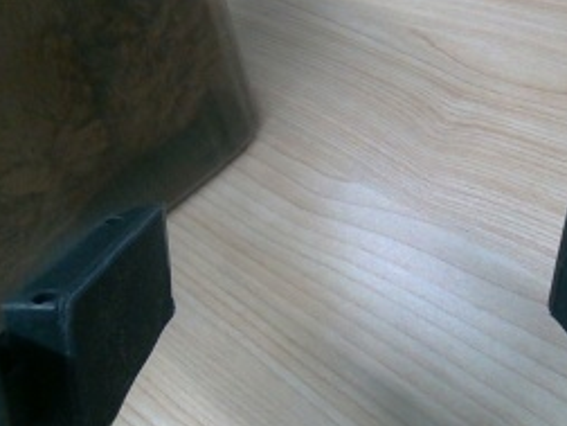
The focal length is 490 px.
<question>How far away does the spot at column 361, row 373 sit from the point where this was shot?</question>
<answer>about 0.159 meters</answer>
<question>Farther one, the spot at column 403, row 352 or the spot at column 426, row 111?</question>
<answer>the spot at column 426, row 111</answer>
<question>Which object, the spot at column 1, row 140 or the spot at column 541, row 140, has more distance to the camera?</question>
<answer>the spot at column 541, row 140</answer>
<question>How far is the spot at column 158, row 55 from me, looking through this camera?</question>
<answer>about 0.183 meters</answer>
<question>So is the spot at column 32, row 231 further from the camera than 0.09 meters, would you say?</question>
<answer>yes</answer>
